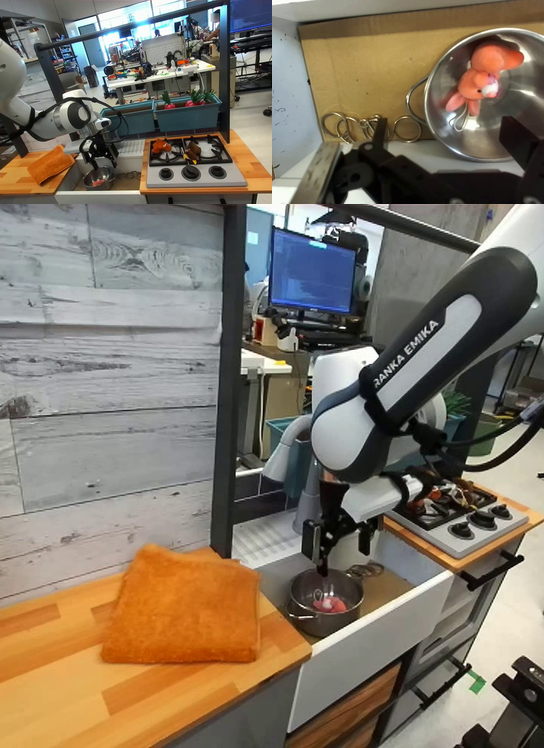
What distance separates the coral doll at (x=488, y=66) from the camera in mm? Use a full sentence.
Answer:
Relative to the camera, the coral doll at (x=488, y=66) sits at a depth of 180mm.
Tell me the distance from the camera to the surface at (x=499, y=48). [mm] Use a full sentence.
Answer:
The photo places the surface at (x=499, y=48) at a depth of 179mm.
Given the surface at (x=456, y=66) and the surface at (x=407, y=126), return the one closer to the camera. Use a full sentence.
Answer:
Between the surface at (x=456, y=66) and the surface at (x=407, y=126), the lens is nearest to the surface at (x=456, y=66).
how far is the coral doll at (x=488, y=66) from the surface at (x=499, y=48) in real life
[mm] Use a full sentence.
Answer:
The straight-line distance between the surface at (x=499, y=48) and the coral doll at (x=488, y=66) is 18mm.
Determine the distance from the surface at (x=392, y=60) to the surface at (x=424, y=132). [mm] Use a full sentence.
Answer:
A straight line from the surface at (x=392, y=60) to the surface at (x=424, y=132) would be 93mm long.
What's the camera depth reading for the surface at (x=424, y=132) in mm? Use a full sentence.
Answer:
The surface at (x=424, y=132) has a depth from the camera of 250mm.
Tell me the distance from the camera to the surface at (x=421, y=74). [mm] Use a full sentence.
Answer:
The photo places the surface at (x=421, y=74) at a depth of 232mm.
